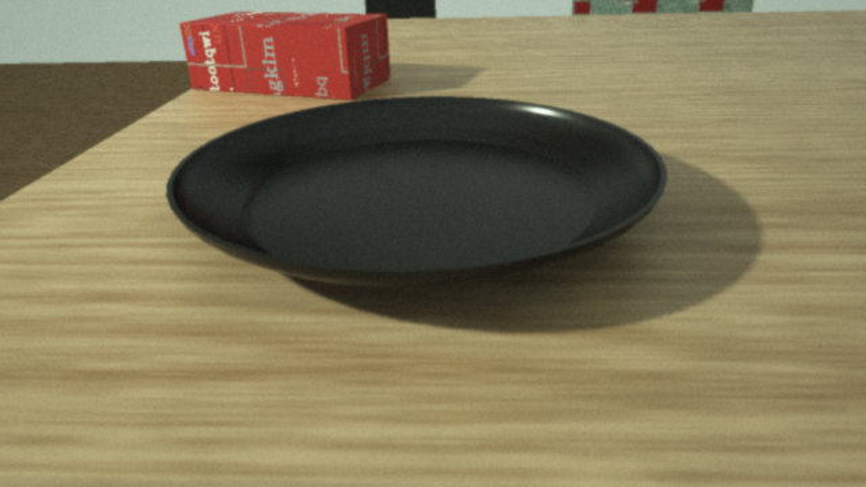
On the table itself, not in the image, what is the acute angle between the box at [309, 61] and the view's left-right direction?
20°
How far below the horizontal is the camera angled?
27°
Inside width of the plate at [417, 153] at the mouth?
20 cm
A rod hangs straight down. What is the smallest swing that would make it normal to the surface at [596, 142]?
39°
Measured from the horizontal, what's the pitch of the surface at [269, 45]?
90°
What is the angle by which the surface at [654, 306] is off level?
0°
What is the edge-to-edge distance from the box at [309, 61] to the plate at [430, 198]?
10 cm
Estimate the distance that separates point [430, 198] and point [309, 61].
23 cm
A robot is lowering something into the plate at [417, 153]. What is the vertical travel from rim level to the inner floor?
2 cm
